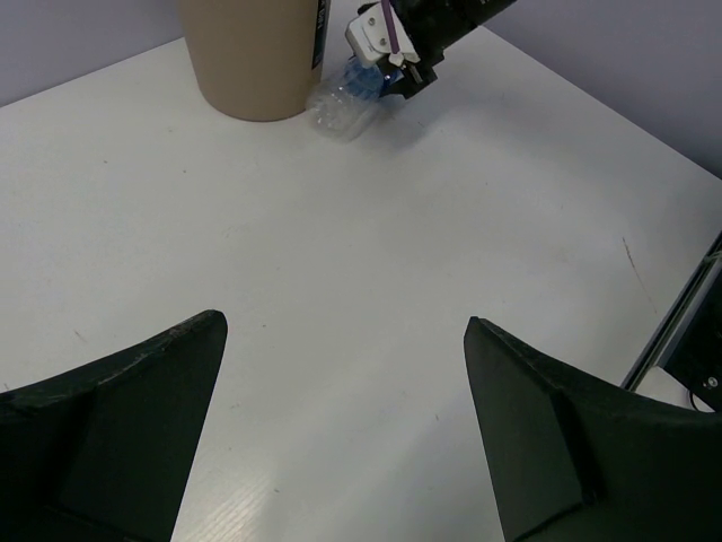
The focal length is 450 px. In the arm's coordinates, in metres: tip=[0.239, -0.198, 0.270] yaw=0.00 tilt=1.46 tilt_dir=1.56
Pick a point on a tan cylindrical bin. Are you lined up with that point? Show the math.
Tan cylindrical bin: pixel (256, 50)
Where the gripper would land if lowered vertically: (314, 464)
Gap right in the picture ≈ -0.090 m
Gap up in the picture ≈ 0.380 m
Picture right, in the arm's axes = (cos(yaw), sin(yaw)) = (cos(0.00), sin(0.00)) = (1.000, 0.000)
Picture up, in the arm's axes = (-sin(yaw), cos(yaw)) = (0.000, 1.000)
Move = gap right · picture right + gap up · picture up = -0.090 · (1.000, 0.000) + 0.380 · (0.000, 1.000) = (-0.090, 0.380) m
New position = tip + move = (0.239, -0.198) + (-0.090, 0.380) = (0.149, 0.182) m
Distance to move = √((-0.090)² + 0.380²) = 0.391 m
Lined up (within 0.02 m)? 0.391 ≥ 0.02, so no
